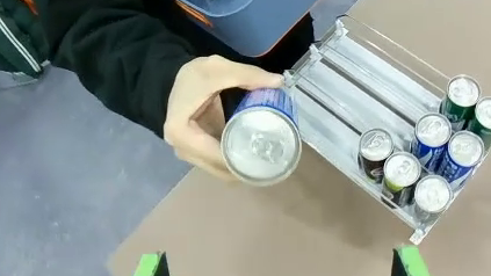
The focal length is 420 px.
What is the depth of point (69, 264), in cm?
168.1
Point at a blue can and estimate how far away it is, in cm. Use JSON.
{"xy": [433, 130], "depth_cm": 56.1}
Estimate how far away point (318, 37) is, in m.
1.918
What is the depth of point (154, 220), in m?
0.747
